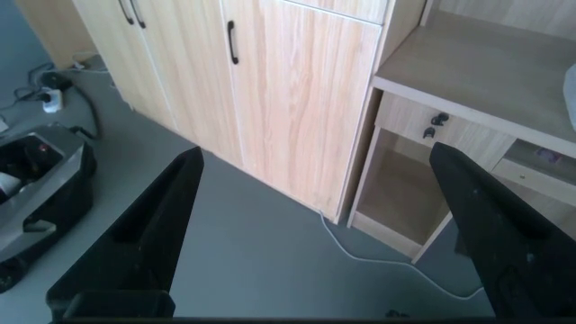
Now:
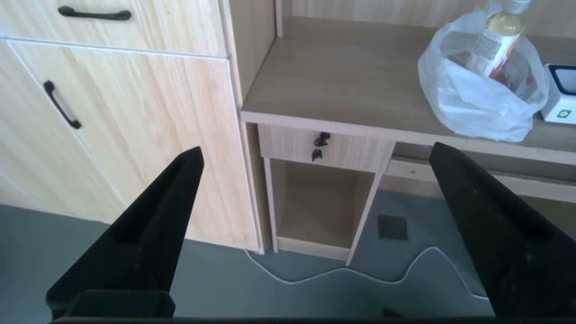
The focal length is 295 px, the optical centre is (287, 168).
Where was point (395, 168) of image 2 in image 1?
[504, 168]
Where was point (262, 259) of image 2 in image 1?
[334, 228]
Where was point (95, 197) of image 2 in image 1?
[220, 128]
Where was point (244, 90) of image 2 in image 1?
[382, 59]
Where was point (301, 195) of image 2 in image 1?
[387, 183]
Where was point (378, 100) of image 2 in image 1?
[509, 97]
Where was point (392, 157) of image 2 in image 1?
[505, 156]
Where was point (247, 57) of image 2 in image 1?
[395, 31]
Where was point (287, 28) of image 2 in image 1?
[431, 19]
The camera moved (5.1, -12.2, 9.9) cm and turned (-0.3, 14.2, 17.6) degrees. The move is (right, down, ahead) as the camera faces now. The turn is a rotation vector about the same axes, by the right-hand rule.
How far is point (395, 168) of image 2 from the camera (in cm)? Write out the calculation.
Same point in image 1: (504, 168)
Lens distortion: small
Corrected for the turn = (504, 168) rotated by (0.3, -14.2, -17.6) degrees = (399, 120)
Disparity in y = 120 - 168 = -48 px
Pixels from centre = 120 - 168 = -48 px
Depth = (focal length × move down - pixels from centre × move ahead) / disparity = (295 × (-12.2) - (-48) × 9.9) / (-48) = (-3599 - (-475.2)) / (-48) = -3123.8 / (-48) = 65.1 cm
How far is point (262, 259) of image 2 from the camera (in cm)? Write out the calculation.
Same point in image 1: (334, 228)
Lens distortion: small
Corrected for the turn = (334, 228) rotated by (0.3, -14.2, -17.6) degrees = (277, 220)
Disparity in y = 220 - 259 = -39 px
Pixels from centre = 220 - 168 = 52 px
Depth = (focal length × move down - pixels from centre × move ahead) / disparity = (295 × (-12.2) - 52 × 9.9) / (-39) = (-3599 - 514.8) / (-39) = -4113.8 / (-39) = 105.5 cm
